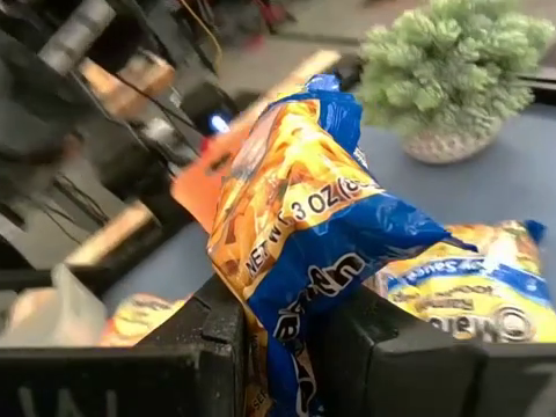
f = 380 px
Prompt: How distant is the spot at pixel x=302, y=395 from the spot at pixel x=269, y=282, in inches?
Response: 1.1 in.

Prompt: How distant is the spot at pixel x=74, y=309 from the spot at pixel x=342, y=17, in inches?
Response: 136.9 in.

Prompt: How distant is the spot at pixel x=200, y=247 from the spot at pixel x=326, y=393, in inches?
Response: 16.8 in.

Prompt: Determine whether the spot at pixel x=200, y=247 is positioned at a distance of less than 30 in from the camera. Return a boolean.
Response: True

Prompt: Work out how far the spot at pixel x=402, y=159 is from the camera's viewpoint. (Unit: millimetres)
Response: 421 mm.

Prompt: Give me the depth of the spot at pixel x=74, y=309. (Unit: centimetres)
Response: 39.6 cm.

